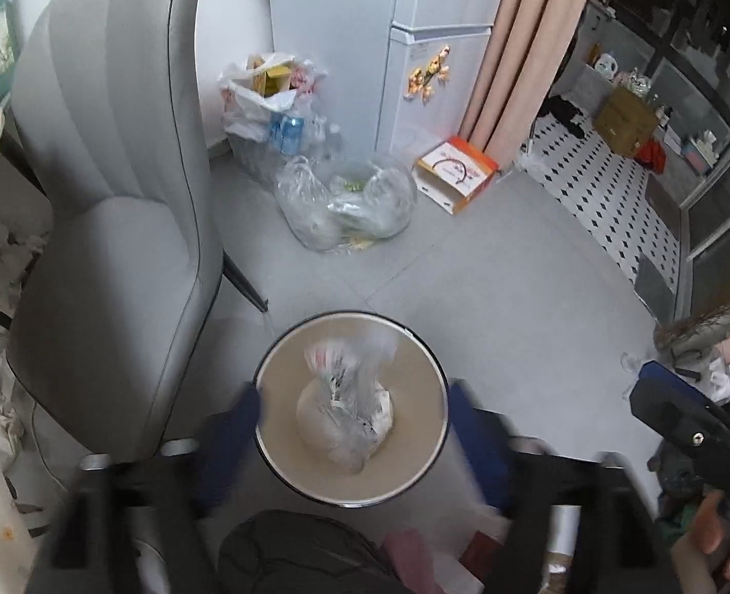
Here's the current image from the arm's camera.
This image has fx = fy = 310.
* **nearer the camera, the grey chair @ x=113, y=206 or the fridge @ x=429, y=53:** the grey chair
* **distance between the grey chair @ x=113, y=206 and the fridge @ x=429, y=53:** 76.3 centimeters
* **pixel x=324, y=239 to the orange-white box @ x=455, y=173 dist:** 49.7 centimeters
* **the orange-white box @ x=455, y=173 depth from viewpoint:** 96.1 centimeters
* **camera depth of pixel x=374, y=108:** 73.1 centimeters
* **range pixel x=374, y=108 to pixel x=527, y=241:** 69.5 centimeters
